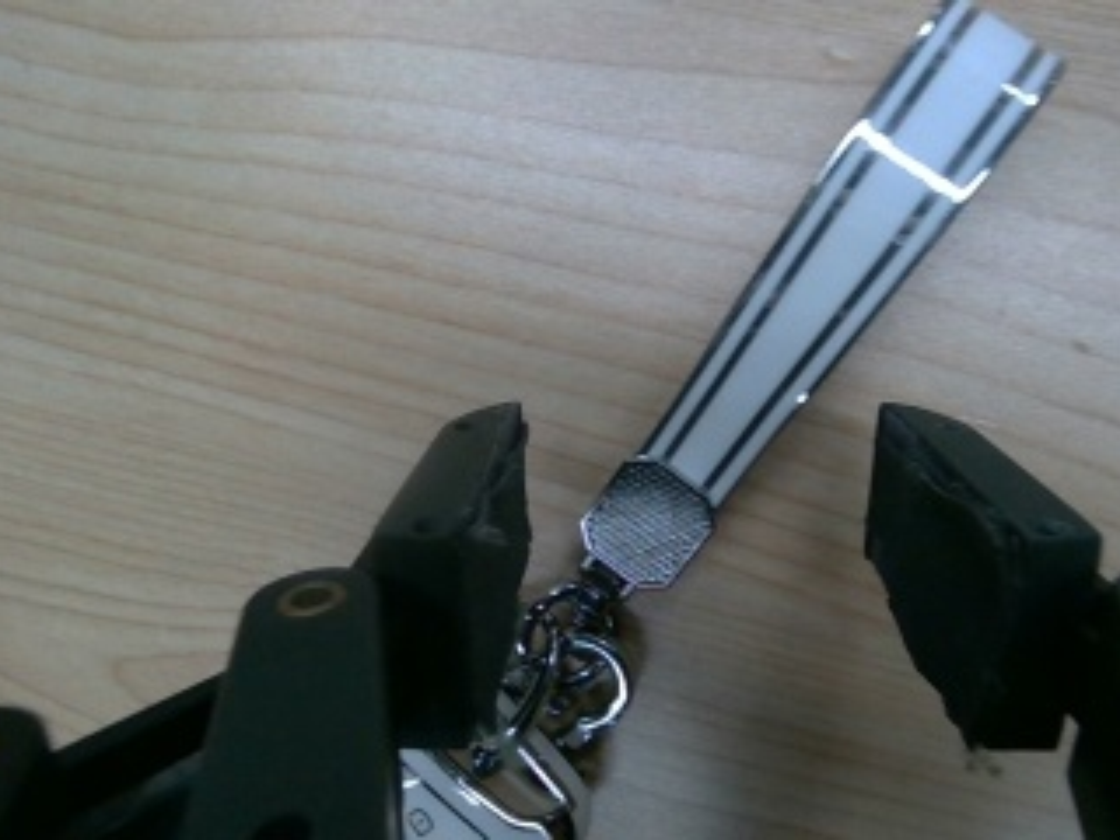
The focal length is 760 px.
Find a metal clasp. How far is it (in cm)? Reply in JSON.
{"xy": [652, 523], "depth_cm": 11.4}
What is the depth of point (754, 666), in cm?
12.1
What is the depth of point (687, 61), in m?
0.116
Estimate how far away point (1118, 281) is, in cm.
11.0
